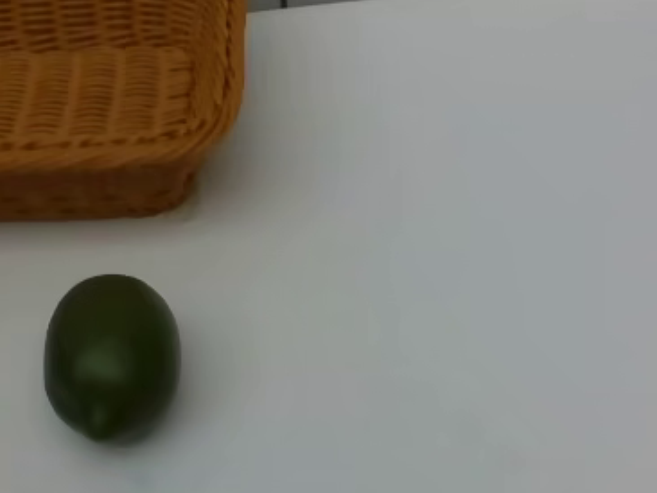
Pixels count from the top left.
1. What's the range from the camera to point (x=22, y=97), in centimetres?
61.5 cm
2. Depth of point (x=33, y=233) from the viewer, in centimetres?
53.1 cm
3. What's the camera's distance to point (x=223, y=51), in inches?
21.5 in
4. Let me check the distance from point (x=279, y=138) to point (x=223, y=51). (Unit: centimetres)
5.8 cm
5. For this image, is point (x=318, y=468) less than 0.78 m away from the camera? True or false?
True
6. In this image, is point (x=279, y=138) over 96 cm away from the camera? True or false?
False
